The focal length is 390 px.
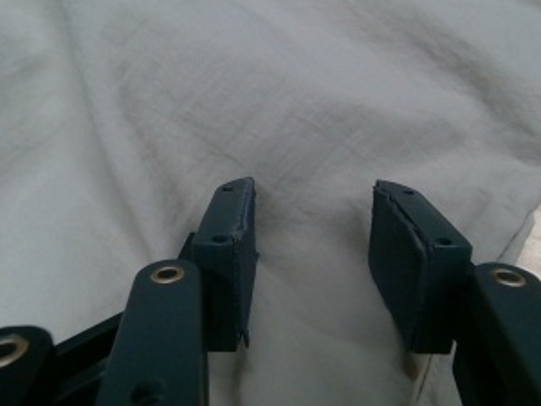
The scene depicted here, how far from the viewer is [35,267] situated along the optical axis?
0.310ft

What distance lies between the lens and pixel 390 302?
8.3 cm

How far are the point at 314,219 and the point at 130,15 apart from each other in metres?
0.103

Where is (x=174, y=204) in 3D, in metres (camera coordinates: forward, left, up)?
(0.102, 0.025, 0.000)

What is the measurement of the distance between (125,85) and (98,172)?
3.3 cm

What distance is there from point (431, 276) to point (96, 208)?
0.266 feet

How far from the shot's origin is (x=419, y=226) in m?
0.074

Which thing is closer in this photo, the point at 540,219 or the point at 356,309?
the point at 356,309

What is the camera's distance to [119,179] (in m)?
0.105

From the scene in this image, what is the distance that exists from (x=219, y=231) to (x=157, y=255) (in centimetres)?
2.9

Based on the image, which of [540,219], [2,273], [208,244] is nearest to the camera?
[208,244]

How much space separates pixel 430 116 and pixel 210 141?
0.066m

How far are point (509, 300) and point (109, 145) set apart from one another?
10.2 cm

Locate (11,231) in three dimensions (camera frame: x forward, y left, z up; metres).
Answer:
(0.098, 0.064, -0.007)

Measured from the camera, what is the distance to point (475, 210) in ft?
0.327

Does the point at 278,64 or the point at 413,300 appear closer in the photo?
the point at 413,300

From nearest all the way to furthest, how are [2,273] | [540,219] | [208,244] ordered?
1. [208,244]
2. [2,273]
3. [540,219]

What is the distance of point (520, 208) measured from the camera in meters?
0.109

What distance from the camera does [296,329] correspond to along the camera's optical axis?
0.286 feet

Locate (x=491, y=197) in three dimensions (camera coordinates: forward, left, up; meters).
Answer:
(0.101, -0.058, 0.001)

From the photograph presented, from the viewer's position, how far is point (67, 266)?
9.5 cm

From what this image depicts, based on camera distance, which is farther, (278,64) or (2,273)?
(278,64)

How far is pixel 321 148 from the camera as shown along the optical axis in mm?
109
